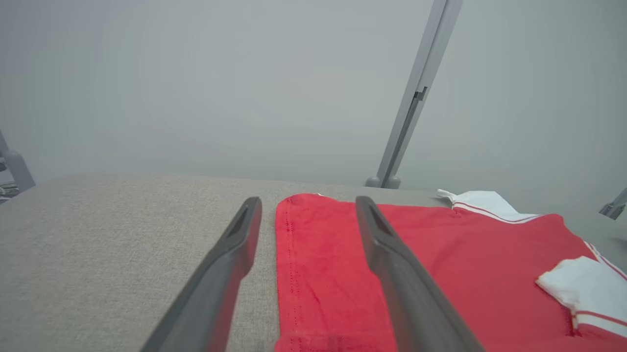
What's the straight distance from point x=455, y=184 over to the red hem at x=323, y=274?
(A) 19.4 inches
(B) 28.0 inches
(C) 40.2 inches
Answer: (B)
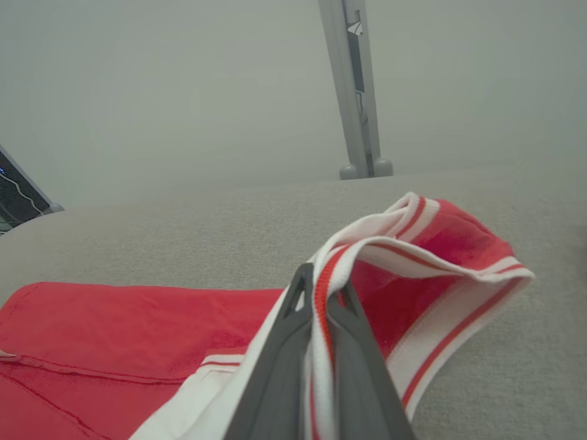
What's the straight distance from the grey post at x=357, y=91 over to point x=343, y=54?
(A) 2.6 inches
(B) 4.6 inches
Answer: (A)
